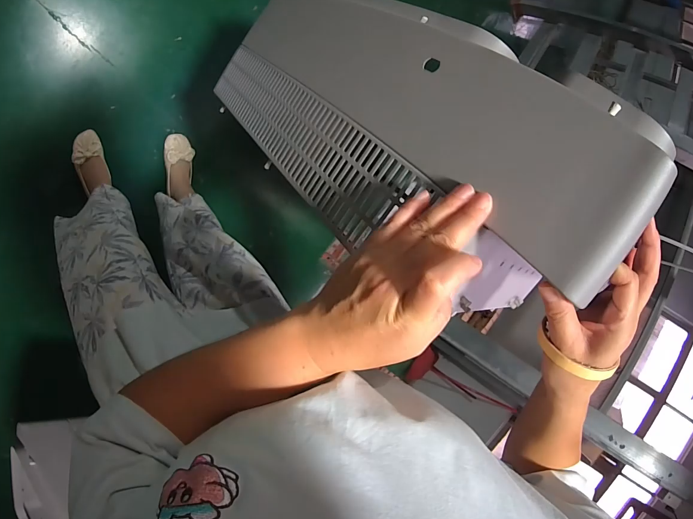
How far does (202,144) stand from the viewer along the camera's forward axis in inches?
42.50

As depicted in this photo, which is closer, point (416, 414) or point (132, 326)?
point (416, 414)

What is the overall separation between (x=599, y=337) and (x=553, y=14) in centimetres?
239.3

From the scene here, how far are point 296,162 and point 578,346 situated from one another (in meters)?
0.309

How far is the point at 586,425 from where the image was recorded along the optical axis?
3.117ft

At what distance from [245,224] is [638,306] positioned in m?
1.279

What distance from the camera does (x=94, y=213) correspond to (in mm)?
645

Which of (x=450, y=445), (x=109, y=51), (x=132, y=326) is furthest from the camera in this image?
(x=109, y=51)

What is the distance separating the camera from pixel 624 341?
0.202 meters

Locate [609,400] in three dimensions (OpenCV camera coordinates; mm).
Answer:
(1368, 772, 1462)

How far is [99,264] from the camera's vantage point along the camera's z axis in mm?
498

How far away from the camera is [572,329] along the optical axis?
22.1 centimetres

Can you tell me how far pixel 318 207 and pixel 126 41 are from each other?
87.9 centimetres

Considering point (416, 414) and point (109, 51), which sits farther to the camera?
point (109, 51)

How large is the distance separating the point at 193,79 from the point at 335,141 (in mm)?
866

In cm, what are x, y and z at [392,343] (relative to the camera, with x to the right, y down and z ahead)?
(3.0, 5.4, 23.1)

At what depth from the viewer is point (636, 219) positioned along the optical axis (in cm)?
17.3

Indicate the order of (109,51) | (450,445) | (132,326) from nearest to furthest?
(450,445), (132,326), (109,51)

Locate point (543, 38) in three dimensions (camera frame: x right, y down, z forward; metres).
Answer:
(1.237, -1.369, 1.748)

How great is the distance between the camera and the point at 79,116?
740 millimetres

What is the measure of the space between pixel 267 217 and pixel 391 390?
1190 millimetres

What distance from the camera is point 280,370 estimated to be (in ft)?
0.811
